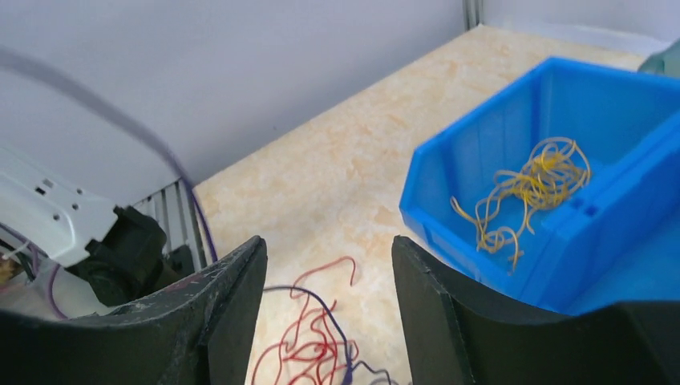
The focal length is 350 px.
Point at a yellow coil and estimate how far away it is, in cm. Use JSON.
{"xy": [548, 180], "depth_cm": 35.4}
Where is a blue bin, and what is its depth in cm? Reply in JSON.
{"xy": [603, 106], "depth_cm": 35.7}
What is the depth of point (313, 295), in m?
0.403
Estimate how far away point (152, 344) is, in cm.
5.5
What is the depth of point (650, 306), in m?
0.035
